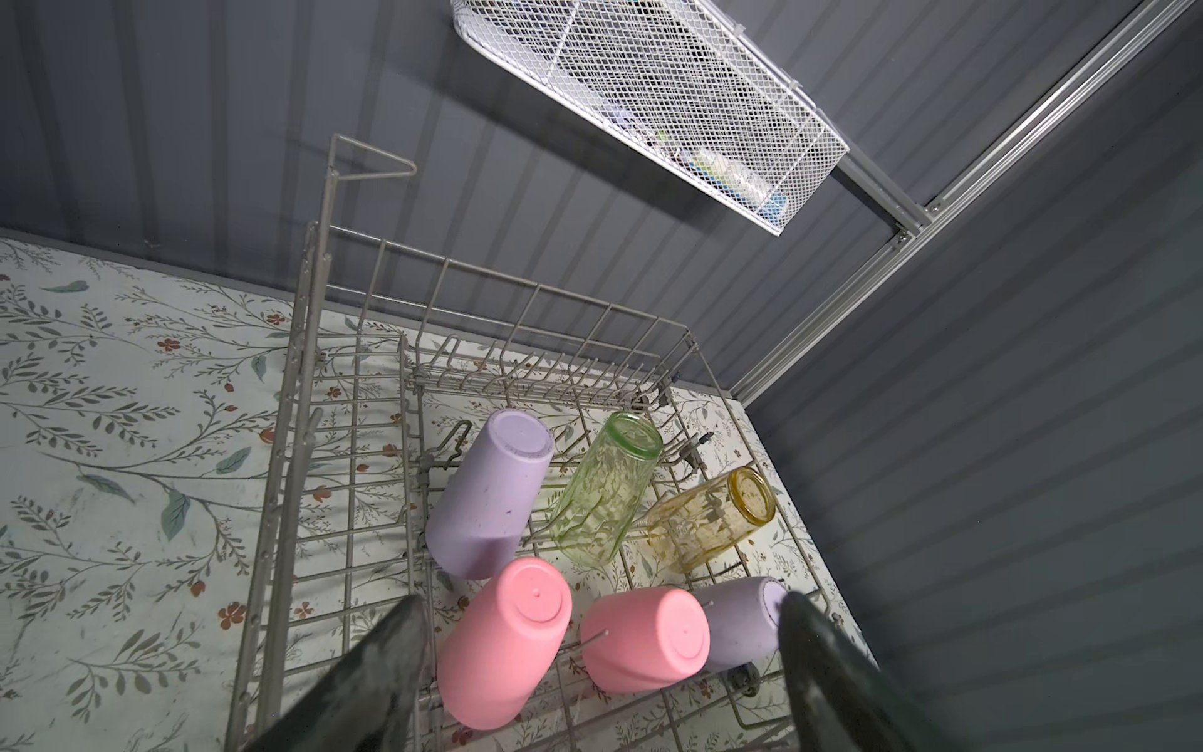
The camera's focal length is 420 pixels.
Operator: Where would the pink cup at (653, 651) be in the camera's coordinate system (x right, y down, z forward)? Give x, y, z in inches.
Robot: (1.6, 8.1, 13.2)
